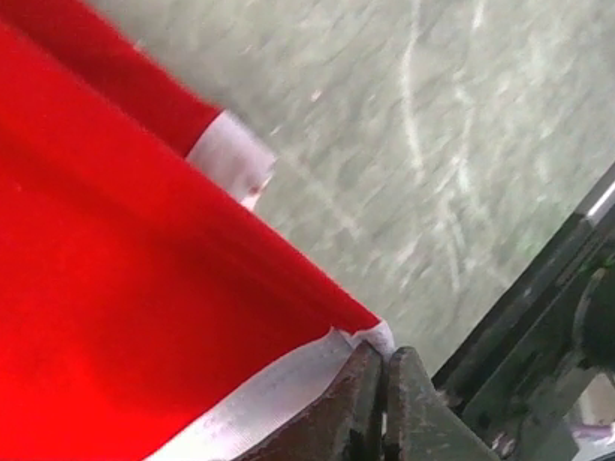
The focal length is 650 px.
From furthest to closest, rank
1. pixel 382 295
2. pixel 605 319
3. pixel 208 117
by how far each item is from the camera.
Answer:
1. pixel 605 319
2. pixel 382 295
3. pixel 208 117

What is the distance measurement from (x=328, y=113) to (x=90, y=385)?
0.366 feet

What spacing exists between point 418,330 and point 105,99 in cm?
15.1

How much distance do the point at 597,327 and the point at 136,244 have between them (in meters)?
0.210

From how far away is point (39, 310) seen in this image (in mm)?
187

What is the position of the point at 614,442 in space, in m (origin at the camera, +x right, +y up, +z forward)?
(0.189, -0.131, 0.366)

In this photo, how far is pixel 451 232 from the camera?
26.0cm

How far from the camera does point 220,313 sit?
0.654 ft

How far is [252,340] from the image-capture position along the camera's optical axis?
0.661 ft

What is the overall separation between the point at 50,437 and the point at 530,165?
20.7cm

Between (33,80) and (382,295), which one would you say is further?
(382,295)

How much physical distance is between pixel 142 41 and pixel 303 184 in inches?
2.56

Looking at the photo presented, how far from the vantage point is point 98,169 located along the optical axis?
17.9cm

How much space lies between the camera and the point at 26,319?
18.6 centimetres

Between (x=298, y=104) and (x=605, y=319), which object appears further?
(x=605, y=319)

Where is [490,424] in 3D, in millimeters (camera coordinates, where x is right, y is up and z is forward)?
(86, -91, 289)

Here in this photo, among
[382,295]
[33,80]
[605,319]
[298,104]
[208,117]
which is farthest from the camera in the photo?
[605,319]

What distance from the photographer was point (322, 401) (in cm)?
10.4

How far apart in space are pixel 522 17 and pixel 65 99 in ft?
0.567

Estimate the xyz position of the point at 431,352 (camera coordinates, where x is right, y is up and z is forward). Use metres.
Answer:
(0.054, -0.052, 0.271)

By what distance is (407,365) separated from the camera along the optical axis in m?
0.121

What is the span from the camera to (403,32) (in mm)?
226

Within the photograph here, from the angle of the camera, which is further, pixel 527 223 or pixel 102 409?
pixel 527 223
